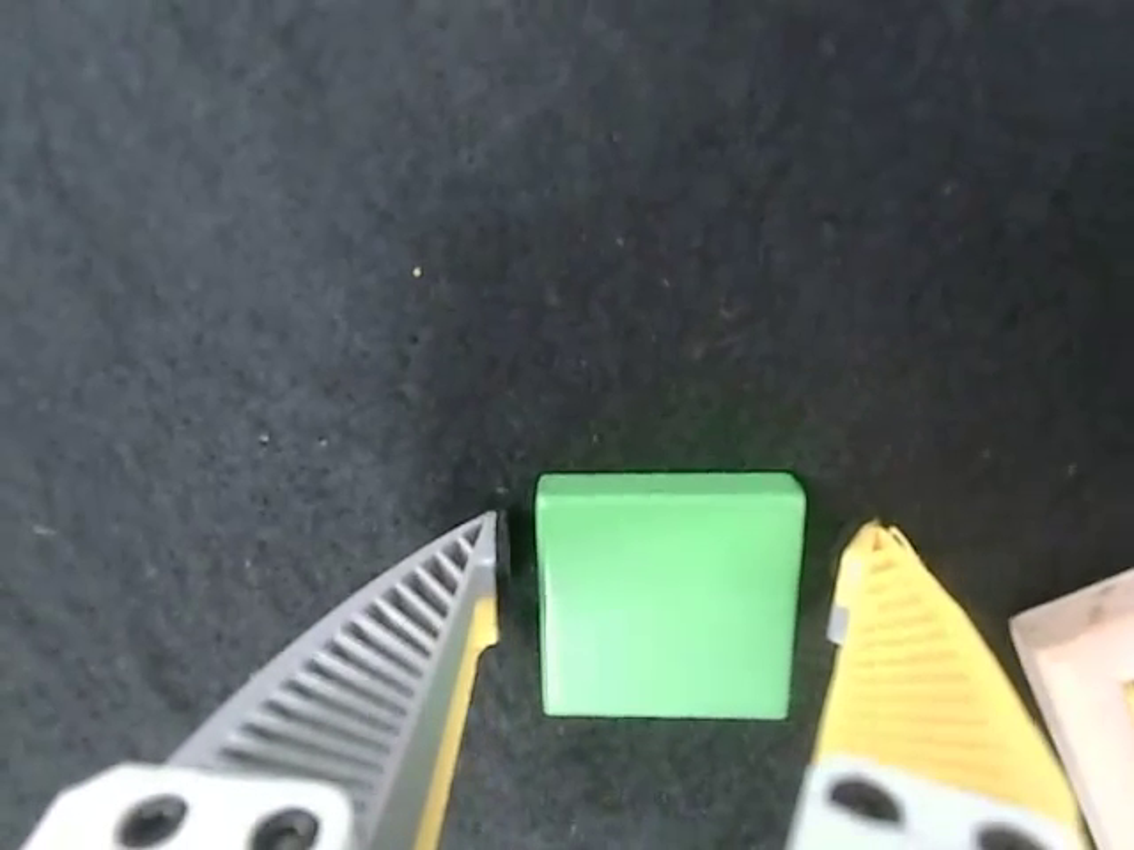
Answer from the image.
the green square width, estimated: 3.6 cm.
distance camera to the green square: 11.5 cm.
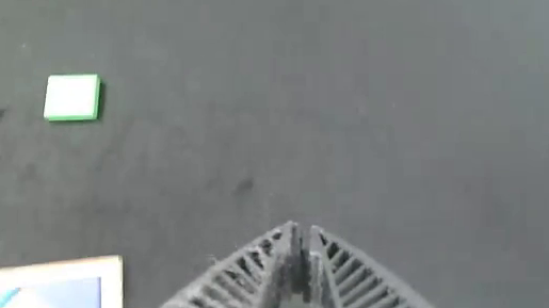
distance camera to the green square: 36.5 cm.
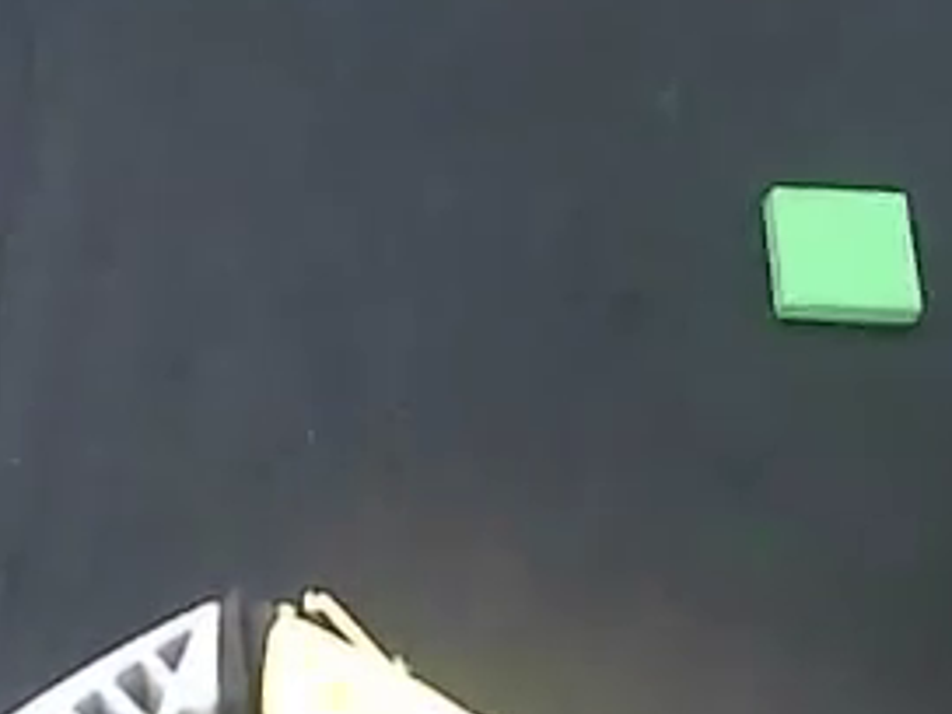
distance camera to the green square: 41.5 cm.
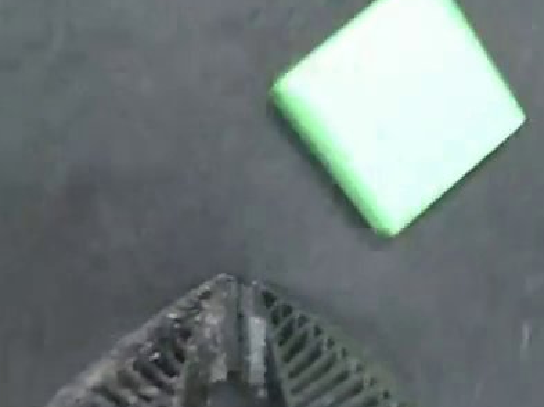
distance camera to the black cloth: 11.1 cm.
